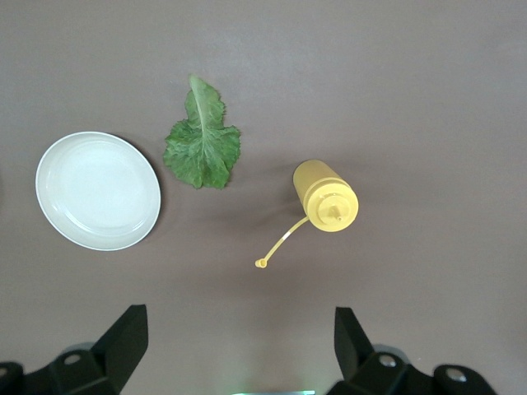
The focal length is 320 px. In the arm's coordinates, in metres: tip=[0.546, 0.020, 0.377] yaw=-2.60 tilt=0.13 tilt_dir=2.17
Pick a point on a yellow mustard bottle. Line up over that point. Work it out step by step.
Yellow mustard bottle: at (326, 197)
Where the gripper would land: (254, 178)
Gap right in the picture ≈ 0.085 m
Gap up in the picture ≈ 0.009 m, ignoring height (the point only appears below the landing spot because of the viewpoint)
Picture right, in the arm's axes = (cos(yaw), sin(yaw)) = (cos(-2.60), sin(-2.60)) = (-0.857, -0.516)
Picture up, in the arm's axes = (-sin(yaw), cos(yaw)) = (0.516, -0.857)
Move = gap right * picture right + gap up * picture up = 0.085 * (-0.857, -0.516) + 0.009 * (0.516, -0.857) = (-0.068, -0.052) m
Goal = tip + move = (0.546, 0.020) + (-0.068, -0.052) = (0.478, -0.032) m
Distance to move = sqrt((-0.068)^2 + (-0.052)^2) = 0.086 m
Lined up before the move (within 0.02 m)? 0.086 >= 0.02, so no
